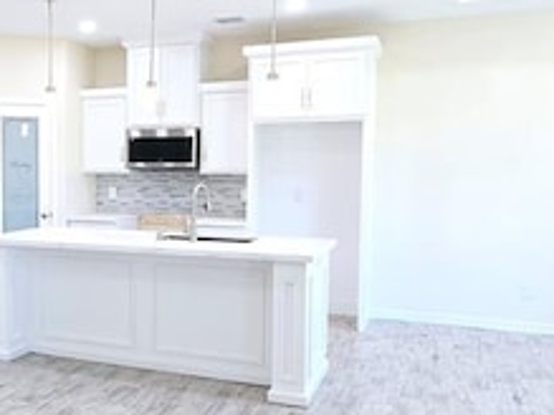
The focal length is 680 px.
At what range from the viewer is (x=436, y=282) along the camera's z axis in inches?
248

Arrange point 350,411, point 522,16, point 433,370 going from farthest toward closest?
point 522,16 → point 433,370 → point 350,411

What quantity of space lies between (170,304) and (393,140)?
278cm

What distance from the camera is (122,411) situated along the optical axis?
3659 millimetres

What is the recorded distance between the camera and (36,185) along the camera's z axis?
6.44 m

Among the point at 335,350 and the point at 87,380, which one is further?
the point at 335,350

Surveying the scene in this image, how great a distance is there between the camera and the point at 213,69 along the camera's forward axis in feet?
21.8

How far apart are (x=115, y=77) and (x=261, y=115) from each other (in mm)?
1876

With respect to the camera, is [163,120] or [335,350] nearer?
[335,350]

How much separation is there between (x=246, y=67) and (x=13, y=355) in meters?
3.53

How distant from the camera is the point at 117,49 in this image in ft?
22.7

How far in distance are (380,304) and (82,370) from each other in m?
2.97

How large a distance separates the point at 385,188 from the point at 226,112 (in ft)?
5.07

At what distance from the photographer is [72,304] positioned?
179 inches

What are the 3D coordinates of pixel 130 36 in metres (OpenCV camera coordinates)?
(-1.41, -1.63, 6.38)

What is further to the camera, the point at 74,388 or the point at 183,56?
the point at 183,56

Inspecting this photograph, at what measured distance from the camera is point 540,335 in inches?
237

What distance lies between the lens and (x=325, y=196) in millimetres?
6430

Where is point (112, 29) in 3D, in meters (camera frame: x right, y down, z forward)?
(-1.51, -1.63, 6.08)

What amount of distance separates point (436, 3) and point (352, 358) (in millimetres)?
2735

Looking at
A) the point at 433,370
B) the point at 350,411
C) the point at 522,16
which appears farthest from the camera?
the point at 522,16

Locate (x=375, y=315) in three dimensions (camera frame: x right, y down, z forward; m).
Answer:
(0.79, 0.95, 6.39)

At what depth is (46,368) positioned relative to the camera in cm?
433
